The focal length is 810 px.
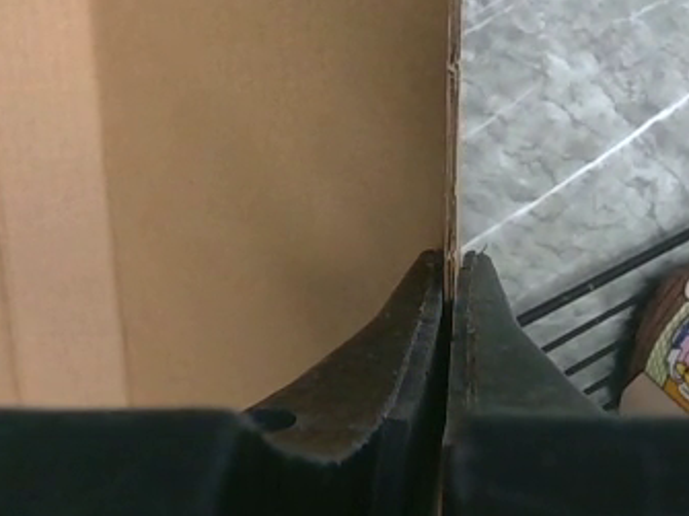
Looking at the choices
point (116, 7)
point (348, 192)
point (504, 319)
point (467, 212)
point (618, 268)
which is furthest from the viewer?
point (618, 268)

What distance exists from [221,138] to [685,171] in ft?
0.73

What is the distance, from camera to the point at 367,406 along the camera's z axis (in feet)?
0.27

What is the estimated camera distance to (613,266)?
338 mm

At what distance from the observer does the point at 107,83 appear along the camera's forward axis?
0.24 meters

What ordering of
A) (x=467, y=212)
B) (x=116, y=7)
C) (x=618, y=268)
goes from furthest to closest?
(x=618, y=268)
(x=467, y=212)
(x=116, y=7)

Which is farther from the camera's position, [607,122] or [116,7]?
[607,122]

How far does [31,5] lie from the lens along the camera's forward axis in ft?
0.74

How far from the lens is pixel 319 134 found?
181mm

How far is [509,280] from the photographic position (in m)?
0.32

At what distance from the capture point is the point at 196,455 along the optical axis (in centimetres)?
3.6

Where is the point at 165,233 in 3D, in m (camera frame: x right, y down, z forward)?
(-0.049, -0.007, 0.237)

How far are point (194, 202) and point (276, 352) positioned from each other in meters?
0.05

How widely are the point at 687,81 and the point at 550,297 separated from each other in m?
0.11

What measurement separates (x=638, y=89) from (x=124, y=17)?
0.660ft

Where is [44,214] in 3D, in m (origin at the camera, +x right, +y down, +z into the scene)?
(-0.085, -0.013, 0.249)

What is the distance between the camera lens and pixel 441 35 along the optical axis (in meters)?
0.15

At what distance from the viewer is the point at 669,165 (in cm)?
33.4

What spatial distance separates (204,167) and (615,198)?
0.608ft

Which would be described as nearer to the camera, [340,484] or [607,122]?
[340,484]

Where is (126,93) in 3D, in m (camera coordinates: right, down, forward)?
(-0.060, -0.046, 0.233)

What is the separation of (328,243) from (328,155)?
0.02 metres

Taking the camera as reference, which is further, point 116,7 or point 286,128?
point 116,7
